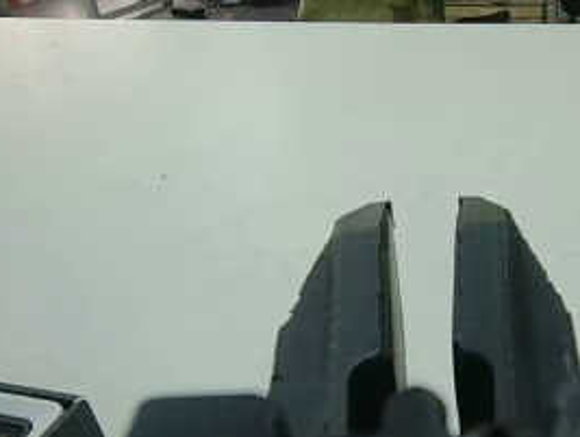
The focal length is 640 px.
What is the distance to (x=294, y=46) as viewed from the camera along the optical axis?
0.636m

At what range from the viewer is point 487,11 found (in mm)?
2765

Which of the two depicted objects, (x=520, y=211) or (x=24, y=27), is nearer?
(x=520, y=211)

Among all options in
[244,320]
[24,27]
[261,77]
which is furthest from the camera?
[24,27]

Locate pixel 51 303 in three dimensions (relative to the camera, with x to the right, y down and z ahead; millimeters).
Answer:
(-102, 38, 311)

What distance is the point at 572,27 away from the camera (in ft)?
1.869

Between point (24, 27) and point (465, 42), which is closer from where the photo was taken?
point (465, 42)

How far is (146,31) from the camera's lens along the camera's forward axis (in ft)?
2.511

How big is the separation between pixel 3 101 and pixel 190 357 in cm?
42.2

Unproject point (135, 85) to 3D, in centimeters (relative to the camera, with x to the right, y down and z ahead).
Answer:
(-12.5, -11.0, 58.7)

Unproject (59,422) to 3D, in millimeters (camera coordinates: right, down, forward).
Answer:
(-67, 61, 209)

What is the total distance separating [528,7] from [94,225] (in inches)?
106.83

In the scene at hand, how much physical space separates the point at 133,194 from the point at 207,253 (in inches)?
3.62

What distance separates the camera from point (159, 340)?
27.2cm

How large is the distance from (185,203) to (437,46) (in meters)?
0.310

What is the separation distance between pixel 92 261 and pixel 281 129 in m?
0.167

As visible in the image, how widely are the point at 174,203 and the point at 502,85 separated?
0.821 feet

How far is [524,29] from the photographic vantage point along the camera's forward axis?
1.937ft

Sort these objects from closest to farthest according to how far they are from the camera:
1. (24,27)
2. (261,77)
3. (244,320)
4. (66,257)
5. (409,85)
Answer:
1. (244,320)
2. (66,257)
3. (409,85)
4. (261,77)
5. (24,27)

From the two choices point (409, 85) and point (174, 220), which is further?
point (409, 85)

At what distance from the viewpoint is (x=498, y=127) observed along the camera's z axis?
1.312ft

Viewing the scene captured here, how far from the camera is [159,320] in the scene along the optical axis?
0.928ft

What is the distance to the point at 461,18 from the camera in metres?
2.836
